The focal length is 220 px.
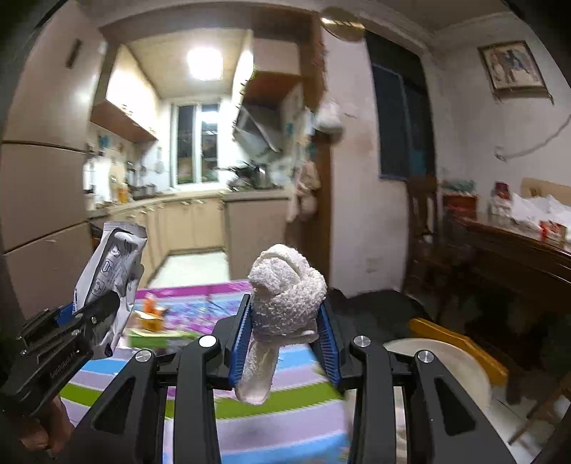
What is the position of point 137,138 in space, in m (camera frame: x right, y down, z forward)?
(-2.033, -1.452, 2.255)

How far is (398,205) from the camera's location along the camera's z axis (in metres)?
1.364

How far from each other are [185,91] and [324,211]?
9.613 feet

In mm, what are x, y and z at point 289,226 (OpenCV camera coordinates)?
(31, -114, 1462)

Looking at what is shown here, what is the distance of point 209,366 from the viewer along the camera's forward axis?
0.223 ft

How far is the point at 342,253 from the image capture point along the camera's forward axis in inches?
51.34

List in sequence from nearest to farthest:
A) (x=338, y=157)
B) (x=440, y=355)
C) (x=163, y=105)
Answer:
(x=440, y=355)
(x=338, y=157)
(x=163, y=105)

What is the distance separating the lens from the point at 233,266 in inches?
55.98

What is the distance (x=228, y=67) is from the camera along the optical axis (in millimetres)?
1930

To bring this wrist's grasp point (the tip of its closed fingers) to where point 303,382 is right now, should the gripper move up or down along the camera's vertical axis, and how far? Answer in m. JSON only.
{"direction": "down", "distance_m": 0.193}

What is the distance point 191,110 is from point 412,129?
3095mm

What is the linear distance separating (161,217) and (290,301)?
109.38 inches

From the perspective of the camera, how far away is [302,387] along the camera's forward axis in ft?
0.980

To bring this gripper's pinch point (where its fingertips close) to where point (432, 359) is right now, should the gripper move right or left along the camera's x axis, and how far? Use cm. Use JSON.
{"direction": "right", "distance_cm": 5.5}

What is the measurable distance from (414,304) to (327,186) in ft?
2.988

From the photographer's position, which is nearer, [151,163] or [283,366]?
[283,366]

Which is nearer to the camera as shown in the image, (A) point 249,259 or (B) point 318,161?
(B) point 318,161

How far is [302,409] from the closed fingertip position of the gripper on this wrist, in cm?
24.4

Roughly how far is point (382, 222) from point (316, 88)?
3.123ft

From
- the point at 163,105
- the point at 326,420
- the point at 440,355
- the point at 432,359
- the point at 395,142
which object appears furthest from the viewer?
the point at 163,105

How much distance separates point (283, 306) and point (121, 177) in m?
2.943

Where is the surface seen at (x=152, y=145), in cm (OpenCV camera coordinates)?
(-200.2, -148.9, 262.6)

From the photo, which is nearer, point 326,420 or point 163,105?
point 326,420

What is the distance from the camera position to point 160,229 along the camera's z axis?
2.355 m

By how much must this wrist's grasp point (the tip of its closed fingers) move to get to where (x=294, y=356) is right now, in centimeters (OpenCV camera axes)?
(1.6, 17.6, 24.4)

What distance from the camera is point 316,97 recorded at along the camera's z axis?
1.069 metres

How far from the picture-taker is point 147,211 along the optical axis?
1867 mm
